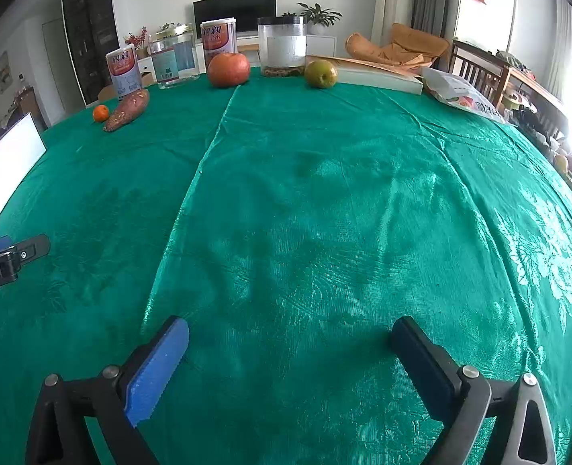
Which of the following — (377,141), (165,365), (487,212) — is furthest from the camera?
(377,141)

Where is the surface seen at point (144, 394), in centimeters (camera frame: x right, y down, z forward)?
(-4.9, 5.5, 6.1)

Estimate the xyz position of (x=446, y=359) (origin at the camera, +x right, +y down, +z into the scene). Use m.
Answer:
(0.058, 0.045, 0.066)

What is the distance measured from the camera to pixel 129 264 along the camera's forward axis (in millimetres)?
134

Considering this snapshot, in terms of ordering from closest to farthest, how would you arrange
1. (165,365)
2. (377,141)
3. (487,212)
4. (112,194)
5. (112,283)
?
(165,365) → (112,283) → (487,212) → (112,194) → (377,141)

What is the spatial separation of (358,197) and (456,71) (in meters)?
2.403

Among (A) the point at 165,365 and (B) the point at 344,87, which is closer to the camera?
(A) the point at 165,365

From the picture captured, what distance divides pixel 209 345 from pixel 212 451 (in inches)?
2.07

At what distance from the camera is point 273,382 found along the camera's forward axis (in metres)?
0.094

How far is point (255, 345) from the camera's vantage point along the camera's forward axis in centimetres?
10.5

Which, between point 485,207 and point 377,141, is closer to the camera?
point 485,207

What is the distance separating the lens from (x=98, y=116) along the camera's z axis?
306 mm

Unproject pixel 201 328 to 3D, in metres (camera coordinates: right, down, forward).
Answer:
(-0.042, 0.047, 0.110)

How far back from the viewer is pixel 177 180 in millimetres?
185

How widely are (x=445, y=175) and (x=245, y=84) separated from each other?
323mm

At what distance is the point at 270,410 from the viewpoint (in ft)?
0.281

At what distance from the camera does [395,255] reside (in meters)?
0.136

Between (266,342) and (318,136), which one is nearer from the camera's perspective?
(266,342)

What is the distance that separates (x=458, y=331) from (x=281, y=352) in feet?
0.315

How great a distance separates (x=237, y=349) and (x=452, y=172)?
0.765 feet

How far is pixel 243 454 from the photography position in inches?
2.82

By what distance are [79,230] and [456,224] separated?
0.984 feet

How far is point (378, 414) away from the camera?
81mm
